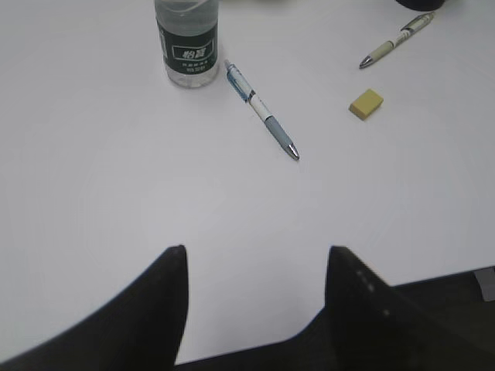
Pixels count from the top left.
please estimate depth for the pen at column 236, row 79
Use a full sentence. Relative to the camera, the pen at column 236, row 79 sits at a depth of 42.5 centimetres.
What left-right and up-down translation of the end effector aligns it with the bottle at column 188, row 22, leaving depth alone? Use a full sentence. The horizontal and vertical correction to target the bottle at column 188, row 22 is 5.7 centimetres to the left and 7.8 centimetres up.
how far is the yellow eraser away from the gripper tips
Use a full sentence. Distance from the claw tips to the yellow eraser is estimated at 34.6 centimetres.
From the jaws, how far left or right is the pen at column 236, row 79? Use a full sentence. Measured left/right from the fingertips, the pen at column 236, row 79 sits 1.8 centimetres to the left.
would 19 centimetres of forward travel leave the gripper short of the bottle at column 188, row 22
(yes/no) yes
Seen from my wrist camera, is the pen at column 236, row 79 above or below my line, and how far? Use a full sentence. Relative to where the jaws point in the wrist view, the pen at column 236, row 79 is 2.0 centimetres up.
